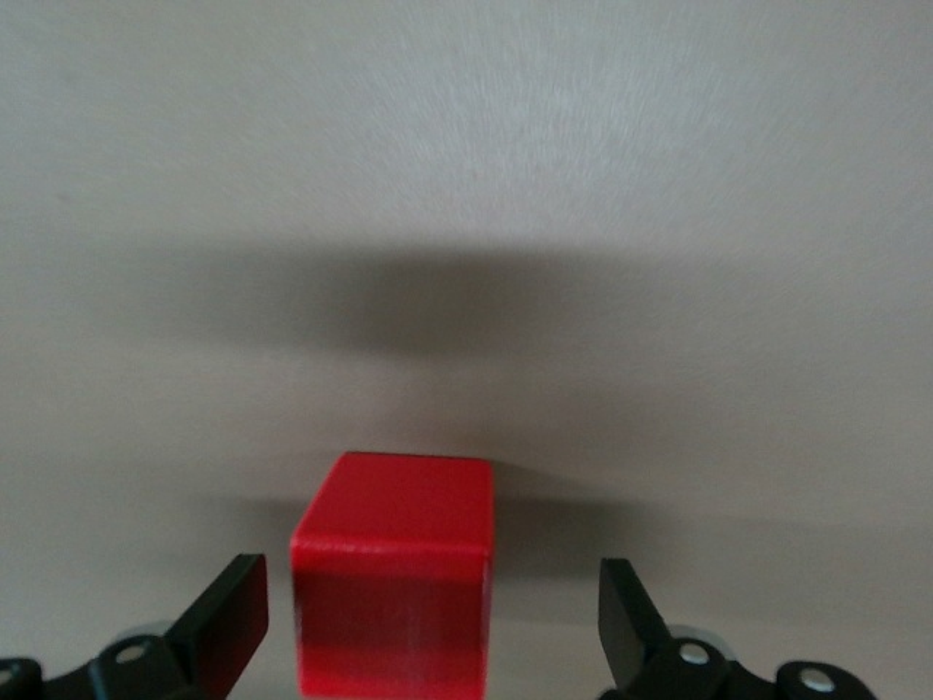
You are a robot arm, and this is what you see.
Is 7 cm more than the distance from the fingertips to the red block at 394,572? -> Yes
